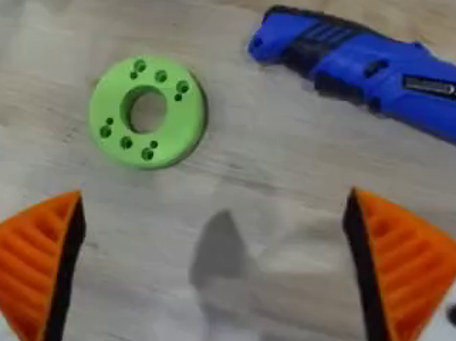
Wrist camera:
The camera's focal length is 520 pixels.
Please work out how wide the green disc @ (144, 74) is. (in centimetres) In reality, the green disc @ (144, 74) is 9.0 centimeters wide.
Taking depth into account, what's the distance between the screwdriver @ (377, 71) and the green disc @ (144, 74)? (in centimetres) The direct distance between the screwdriver @ (377, 71) and the green disc @ (144, 74) works out to 17.0 centimeters.
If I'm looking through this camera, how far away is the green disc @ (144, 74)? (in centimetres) The distance from the camera to the green disc @ (144, 74) is 39.9 centimeters.
